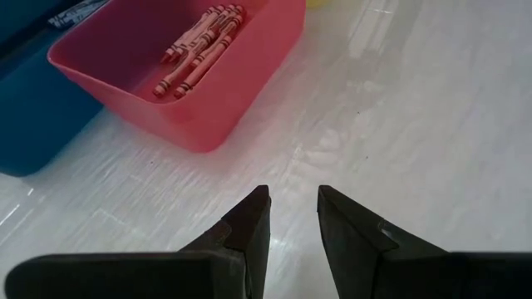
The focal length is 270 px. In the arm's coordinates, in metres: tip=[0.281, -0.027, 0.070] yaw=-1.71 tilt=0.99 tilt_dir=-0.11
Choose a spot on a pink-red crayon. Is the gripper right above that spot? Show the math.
Pink-red crayon: at (208, 37)
Spot straight below the gripper: (290, 249)
Error right in the picture ≈ -0.069 m
Error up in the picture ≈ 0.196 m
Picture right, in the arm's axes = (cos(yaw), sin(yaw)) = (cos(-1.71), sin(-1.71)) = (-0.139, -0.990)
Picture up, in the arm's axes = (-sin(yaw), cos(yaw)) = (0.990, -0.139)
Move = error right × picture right + error up × picture up = -0.069 × (-0.139, -0.990) + 0.196 × (0.990, -0.139) = (0.204, 0.041) m
Target = tip + move = (0.281, -0.027) + (0.204, 0.041) = (0.485, 0.014) m
Distance to move = √(0.204² + 0.041²) = 0.208 m
Lined up (within 0.02 m)? 0.208 ≥ 0.02, so no
